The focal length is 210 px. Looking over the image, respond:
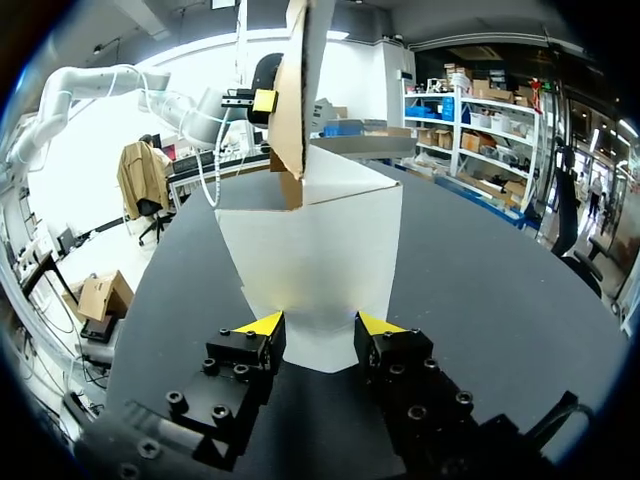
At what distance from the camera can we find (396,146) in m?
2.062

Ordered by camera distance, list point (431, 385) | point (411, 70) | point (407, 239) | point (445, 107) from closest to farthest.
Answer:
point (431, 385) < point (407, 239) < point (445, 107) < point (411, 70)

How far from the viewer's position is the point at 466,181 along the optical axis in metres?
2.089

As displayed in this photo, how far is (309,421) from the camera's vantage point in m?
0.104

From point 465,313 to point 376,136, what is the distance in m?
2.039

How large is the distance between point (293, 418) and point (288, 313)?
0.266ft

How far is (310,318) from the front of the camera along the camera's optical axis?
117mm

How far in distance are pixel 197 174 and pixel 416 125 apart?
3290 mm

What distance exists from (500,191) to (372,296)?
2.693 meters

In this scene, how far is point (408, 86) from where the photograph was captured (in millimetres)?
2621

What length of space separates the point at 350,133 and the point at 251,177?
69.84 inches

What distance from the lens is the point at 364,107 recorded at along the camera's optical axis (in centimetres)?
296.3

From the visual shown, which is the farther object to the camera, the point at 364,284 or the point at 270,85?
the point at 270,85

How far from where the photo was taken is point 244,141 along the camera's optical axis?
1.460m

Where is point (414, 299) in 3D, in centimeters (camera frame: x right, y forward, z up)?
(9.5, 19.7, -6.1)

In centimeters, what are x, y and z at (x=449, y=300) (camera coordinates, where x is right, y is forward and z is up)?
(13.6, 18.9, -6.4)

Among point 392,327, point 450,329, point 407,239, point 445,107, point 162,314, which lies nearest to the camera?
point 392,327

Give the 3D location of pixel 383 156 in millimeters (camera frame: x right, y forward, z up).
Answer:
(682, 2151, 938)

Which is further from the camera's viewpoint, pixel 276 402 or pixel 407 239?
pixel 407 239

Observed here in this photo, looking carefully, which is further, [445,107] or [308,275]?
[445,107]

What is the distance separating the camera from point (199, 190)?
60.9cm

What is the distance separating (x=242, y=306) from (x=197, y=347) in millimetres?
66

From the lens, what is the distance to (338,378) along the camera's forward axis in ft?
0.440
